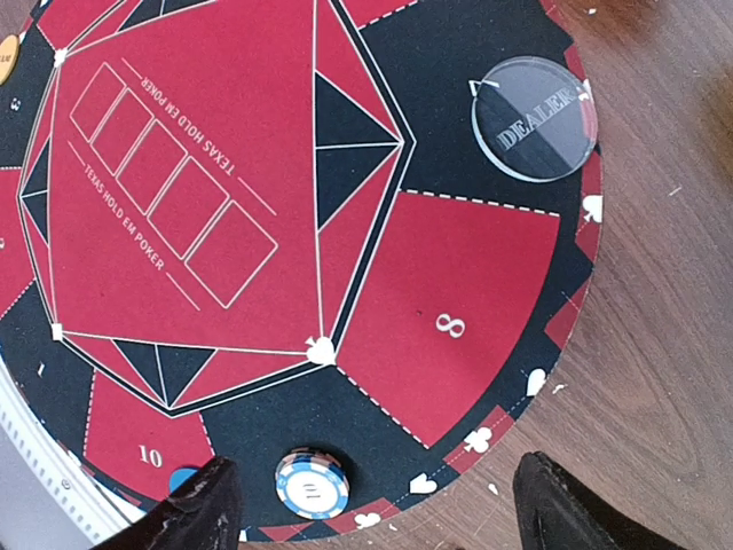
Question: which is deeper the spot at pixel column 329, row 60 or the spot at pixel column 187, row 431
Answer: the spot at pixel column 187, row 431

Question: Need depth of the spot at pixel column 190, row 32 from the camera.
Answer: approximately 18.2 centimeters

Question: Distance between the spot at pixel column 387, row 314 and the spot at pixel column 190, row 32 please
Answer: approximately 19.7 centimeters

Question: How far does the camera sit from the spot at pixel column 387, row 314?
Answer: approximately 18.4 centimeters

